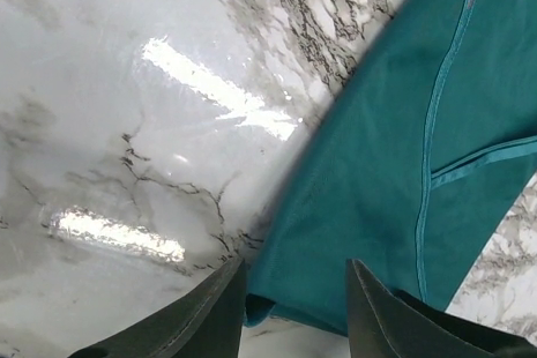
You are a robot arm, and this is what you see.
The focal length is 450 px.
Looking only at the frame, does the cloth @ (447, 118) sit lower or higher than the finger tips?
Higher.
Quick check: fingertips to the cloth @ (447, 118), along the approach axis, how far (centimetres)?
16.2 cm.
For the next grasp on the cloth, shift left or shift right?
Right.
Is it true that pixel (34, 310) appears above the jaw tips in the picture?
No.
